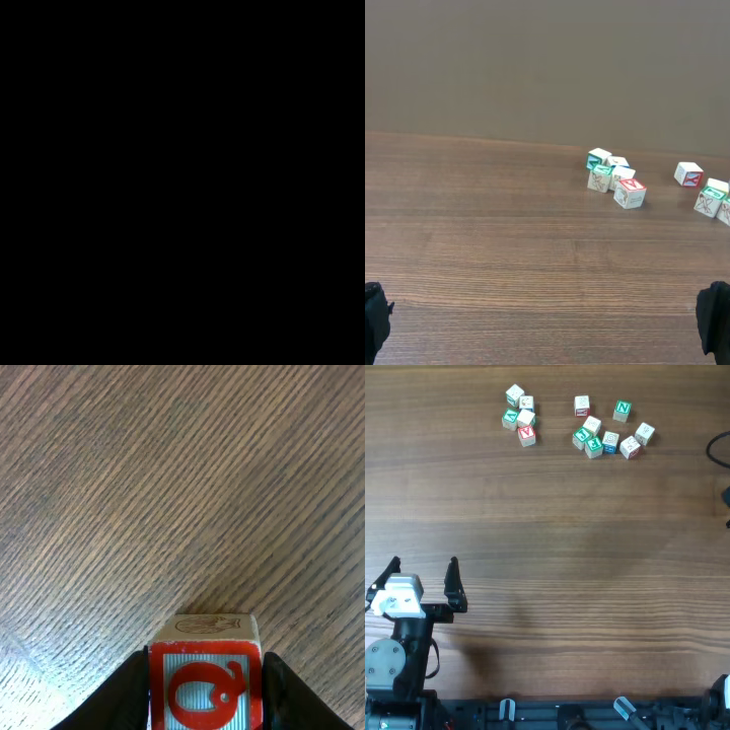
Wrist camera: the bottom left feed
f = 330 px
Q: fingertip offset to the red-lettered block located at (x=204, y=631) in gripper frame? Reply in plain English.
You'd move 0.0cm to the left, 1.1cm up and 0.3cm forward.
